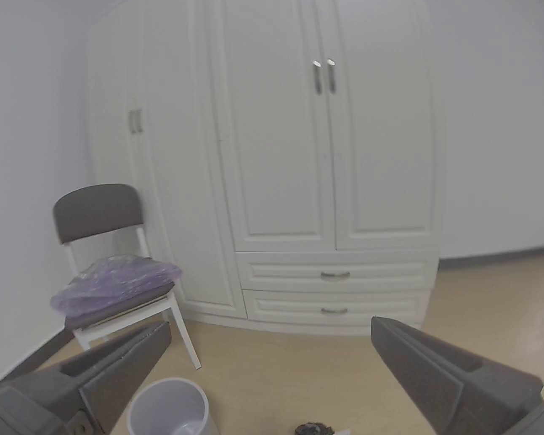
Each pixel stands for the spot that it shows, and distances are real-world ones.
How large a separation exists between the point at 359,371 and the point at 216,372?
574 mm

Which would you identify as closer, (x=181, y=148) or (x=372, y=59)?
(x=372, y=59)

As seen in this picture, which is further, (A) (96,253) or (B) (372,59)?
(A) (96,253)

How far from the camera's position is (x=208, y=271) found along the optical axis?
949mm

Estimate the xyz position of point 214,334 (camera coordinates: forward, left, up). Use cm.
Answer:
(99.6, 28.6, -58.8)

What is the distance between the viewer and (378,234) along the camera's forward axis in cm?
72.9

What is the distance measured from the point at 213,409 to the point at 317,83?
46.24 inches

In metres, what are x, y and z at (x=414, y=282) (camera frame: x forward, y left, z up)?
(0.737, -0.550, -0.249)

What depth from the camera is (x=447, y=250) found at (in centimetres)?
119.8

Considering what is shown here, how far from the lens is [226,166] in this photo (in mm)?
784

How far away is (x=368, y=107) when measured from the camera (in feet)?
2.026

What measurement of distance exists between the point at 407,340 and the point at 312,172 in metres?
0.690

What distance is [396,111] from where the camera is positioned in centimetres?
60.0

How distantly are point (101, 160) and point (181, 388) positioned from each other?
1092 millimetres

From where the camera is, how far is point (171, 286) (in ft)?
2.243

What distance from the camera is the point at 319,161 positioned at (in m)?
0.706

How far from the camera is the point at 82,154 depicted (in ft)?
2.989

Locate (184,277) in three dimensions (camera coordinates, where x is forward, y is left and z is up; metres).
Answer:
(0.997, 0.426, -0.293)

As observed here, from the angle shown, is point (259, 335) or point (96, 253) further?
point (96, 253)

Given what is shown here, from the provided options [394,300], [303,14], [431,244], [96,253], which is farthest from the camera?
[96,253]

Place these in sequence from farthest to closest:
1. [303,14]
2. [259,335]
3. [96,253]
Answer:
[96,253] > [259,335] > [303,14]

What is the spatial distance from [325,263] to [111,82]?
127.3cm

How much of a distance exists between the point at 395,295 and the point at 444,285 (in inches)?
24.71
